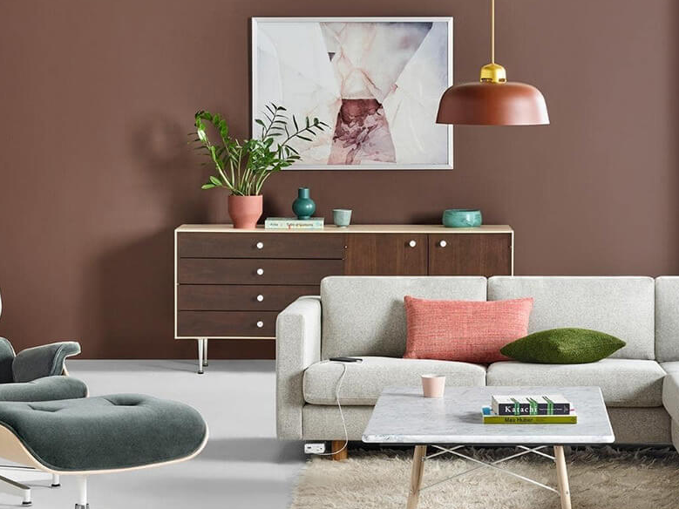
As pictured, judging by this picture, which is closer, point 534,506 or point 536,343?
point 534,506

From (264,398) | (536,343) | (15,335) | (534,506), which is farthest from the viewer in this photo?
(15,335)

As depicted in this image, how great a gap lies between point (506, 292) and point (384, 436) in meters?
1.99

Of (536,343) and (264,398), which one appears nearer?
(536,343)

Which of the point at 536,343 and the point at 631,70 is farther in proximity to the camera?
the point at 631,70

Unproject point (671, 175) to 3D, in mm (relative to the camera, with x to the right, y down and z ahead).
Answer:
(1972, -468, 8021)

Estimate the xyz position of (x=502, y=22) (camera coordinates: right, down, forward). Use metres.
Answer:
(0.96, -1.37, 8.03)

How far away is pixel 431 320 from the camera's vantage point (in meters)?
5.83

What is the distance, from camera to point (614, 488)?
5001 millimetres

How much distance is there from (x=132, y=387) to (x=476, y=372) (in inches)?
96.3

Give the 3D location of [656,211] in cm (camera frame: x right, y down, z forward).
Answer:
(189, -26, 805)

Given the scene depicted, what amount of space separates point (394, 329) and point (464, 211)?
2022 mm

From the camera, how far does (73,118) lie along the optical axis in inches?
320

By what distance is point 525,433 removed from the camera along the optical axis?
4.22 m

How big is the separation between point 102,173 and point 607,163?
3.02 m

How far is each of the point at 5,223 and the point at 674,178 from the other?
4.00 meters

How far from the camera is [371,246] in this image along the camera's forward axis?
7.65 meters

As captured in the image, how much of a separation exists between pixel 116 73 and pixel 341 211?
5.26ft

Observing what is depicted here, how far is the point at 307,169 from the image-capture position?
26.7 ft

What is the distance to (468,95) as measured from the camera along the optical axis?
15.8 ft

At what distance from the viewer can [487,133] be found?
810 cm

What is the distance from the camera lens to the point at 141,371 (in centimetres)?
784

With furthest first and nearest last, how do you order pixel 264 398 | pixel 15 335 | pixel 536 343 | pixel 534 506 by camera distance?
pixel 15 335 > pixel 264 398 > pixel 536 343 > pixel 534 506
